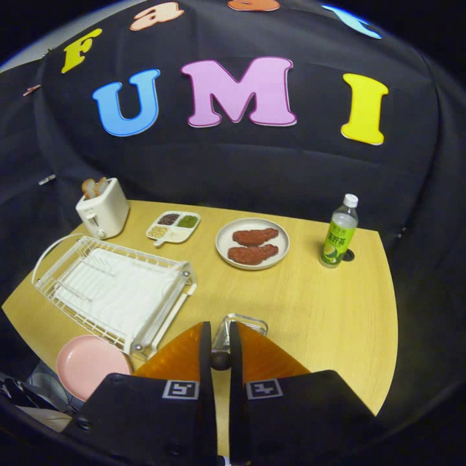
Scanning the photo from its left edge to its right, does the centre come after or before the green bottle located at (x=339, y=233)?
Before
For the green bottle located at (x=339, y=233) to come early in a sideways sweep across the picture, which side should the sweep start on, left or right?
Right
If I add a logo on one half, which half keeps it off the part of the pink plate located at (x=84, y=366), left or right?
Right
